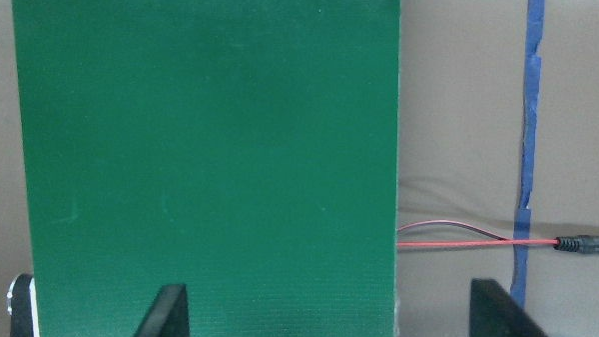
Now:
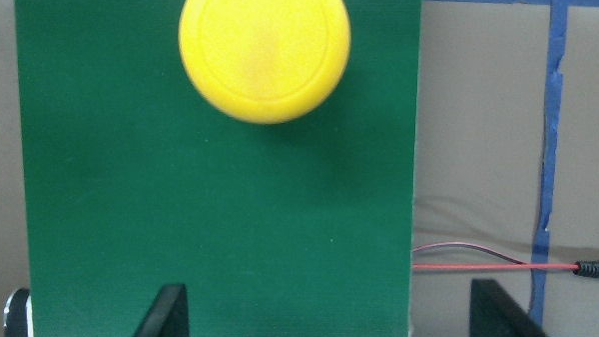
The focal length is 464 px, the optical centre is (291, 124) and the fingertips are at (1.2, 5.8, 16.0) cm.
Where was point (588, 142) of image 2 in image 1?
[566, 122]
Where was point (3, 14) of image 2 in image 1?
out of view
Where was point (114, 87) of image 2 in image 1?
[109, 77]
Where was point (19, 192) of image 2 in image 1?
[19, 182]
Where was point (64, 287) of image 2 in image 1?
[67, 278]
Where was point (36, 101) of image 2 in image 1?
[34, 91]
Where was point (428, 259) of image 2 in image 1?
[414, 237]
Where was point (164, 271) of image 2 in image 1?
[163, 262]
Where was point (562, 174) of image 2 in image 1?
[542, 154]
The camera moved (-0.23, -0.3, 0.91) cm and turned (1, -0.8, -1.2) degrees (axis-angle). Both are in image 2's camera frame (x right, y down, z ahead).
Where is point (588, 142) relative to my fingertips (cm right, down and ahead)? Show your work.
In image 1: (566, 122)
Lens distortion: small, but the shift is too small to rely on once the turn is undone
Depth ≈ 25.9 cm
Right of the camera = (x − centre x) × depth ÷ focal length = (588 − 291) × 25.9 ÷ 464 = 16.6 cm
Down from the camera = (y − centre y) × depth ÷ focal length = (142 − 124) × 25.9 ÷ 464 = 1.0 cm
From the fingertips = (right, down, depth) − fingertips = (16.6, 1.0, 25.9) − (1.2, 5.8, 16.0) = (15.4, -4.8, 9.9) cm
Between the fingers? no
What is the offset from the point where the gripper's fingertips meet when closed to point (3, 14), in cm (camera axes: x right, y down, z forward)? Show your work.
In image 1: out of view, so can't triangulate
Depth ≈ 23.7 cm
Right of the camera = (x − centre x) × depth ÷ focal length = (3 − 291) × 23.7 ÷ 464 = -14.7 cm
Down from the camera = (y − centre y) × depth ÷ focal length = (14 − 124) × 23.7 ÷ 464 = -5.6 cm
From the fingertips = (right, down, depth) − fingertips = (-14.7, -5.6, 23.7) − (1.2, 5.8, 16.0) = (-15.9, -11.4, 7.7) cm
Between the fingers? no
